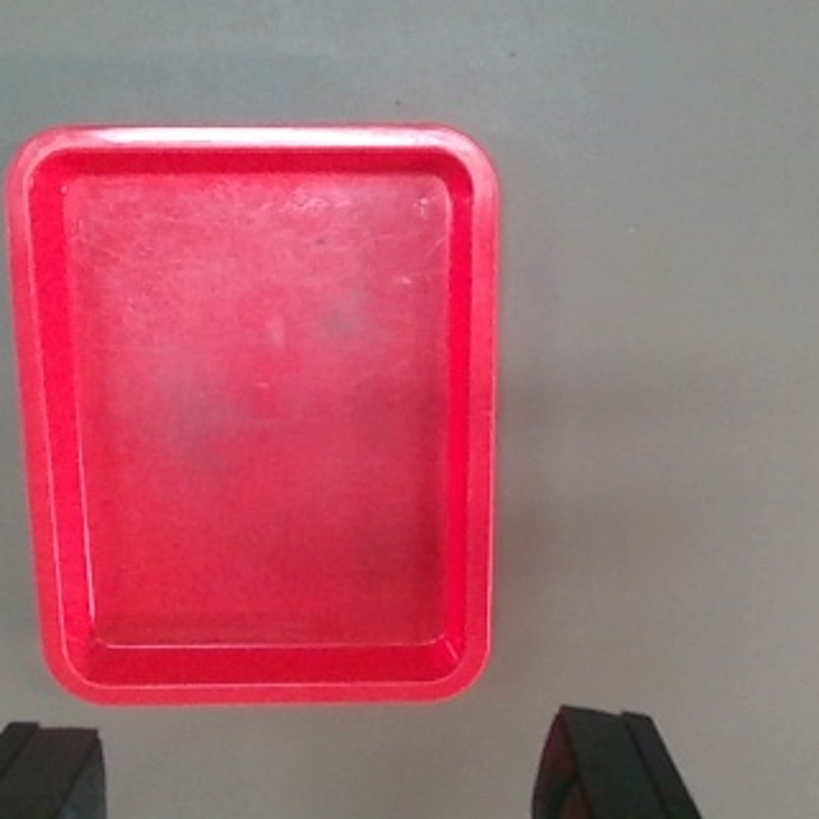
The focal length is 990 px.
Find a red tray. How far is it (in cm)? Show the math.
Pixel: (253, 409)
Edges: (252, 128), (252, 702)
Apparent size = 702 - 128 = 574 px
Physical size ~ 33.0 cm
Depth = focal length * physical size / apparent size = 990 * 33.0 / 574 = 56.9 cm
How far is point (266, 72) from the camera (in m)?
0.543
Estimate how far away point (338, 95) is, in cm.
54.6
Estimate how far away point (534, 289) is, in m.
0.570
